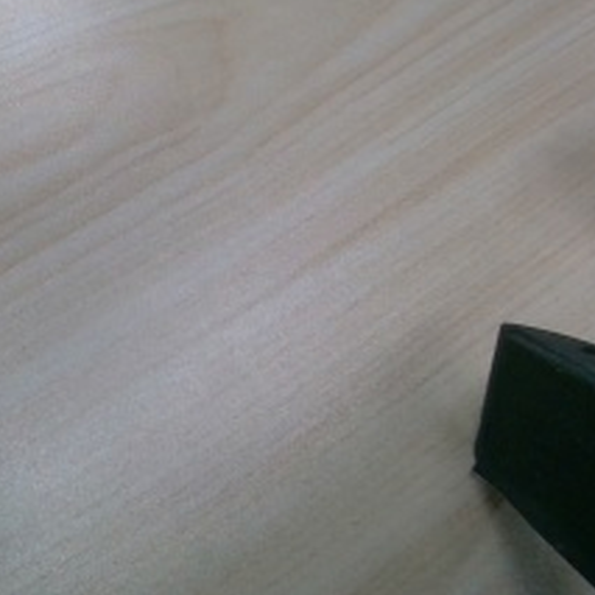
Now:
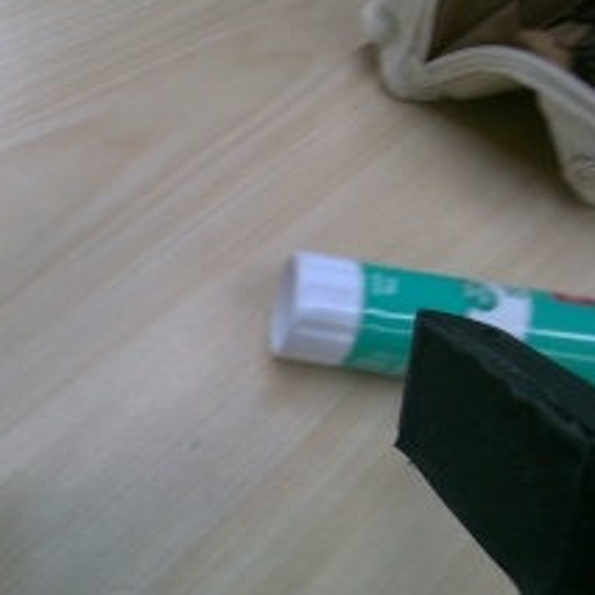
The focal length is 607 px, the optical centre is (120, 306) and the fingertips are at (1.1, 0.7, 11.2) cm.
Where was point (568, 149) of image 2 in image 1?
out of view
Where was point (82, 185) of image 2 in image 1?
[347, 19]
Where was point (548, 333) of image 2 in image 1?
out of view
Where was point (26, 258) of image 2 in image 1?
[286, 96]
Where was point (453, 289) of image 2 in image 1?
out of view
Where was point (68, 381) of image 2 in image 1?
[350, 238]
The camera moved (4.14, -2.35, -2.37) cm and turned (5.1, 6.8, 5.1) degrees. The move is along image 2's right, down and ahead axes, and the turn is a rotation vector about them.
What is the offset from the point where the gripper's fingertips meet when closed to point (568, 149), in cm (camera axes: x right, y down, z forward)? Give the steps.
In image 1: out of view, so can't triangulate
Depth by eye ≈ 16.6 cm
Right of the camera = (x − centre x) × depth / focal length = (568 − 120) × 16.6 / 607 = 12.3 cm
Down from the camera = (y − centre y) × depth / focal length = (149 − 306) × 16.6 / 607 = -4.3 cm
Offset = (right, down, depth) − fingertips = (12.3, -4.3, 16.6) − (1.1, 0.7, 11.2) = (11.2, -5.0, 5.4) cm
Between the fingers? no
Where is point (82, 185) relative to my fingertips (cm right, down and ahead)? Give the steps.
In image 1: (347, 19)
Lens distortion: small
Corrected for the turn = (347, 19) rotated by (-5.1, -6.8, -5.1) degrees = (239, 76)
Disparity in x = 239 − 82 = 157 px
Pixels from centre = 239 − 120 = 119 px
Depth = (focal length × move right − pixels from centre × move ahead) / disparity = (607 × 4.14 − 119 × (-2.37)) / 157 = (2512.98 − (-282.03)) / 157 = 2795.01 / 157 = 17.8 cm
Right of the camera = (x − centre x) × depth / focal length = (82 − 120) × 17.8 / 607 = -1.1 cm
Down from the camera = (y − centre y) × depth / focal length = (185 − 306) × 17.8 / 607 = -3.5 cm
Offset = (right, down, depth) − fingertips = (-1.1, -3.5, 17.8) − (1.1, 0.7, 11.2) = (-2.2, -4.2, 6.6) cm
Between the fingers? no
